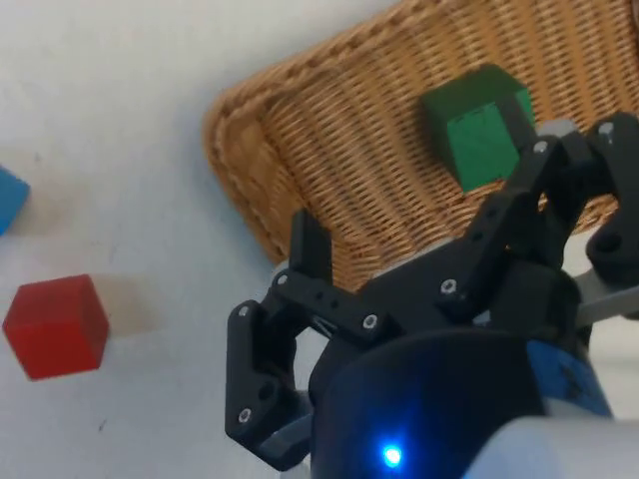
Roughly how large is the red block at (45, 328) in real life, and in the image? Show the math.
Physical size ≈ 6.8 cm
Edges: (7, 336), (105, 318)
Size in the image = √((105 - 7)² + (336 - 318)²) = 100 px
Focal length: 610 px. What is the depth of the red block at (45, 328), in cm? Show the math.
Depth = focal length · physical size / size in the image = 610 · 6.8 / 100 = 41.5 cm
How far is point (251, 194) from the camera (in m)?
0.352
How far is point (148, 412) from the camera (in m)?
0.520
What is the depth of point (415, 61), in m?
0.376
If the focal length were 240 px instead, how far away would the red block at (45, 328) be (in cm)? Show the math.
Depth = focal length · physical size / size in the image = 240 · 6.8 / 100 = 16.3 cm
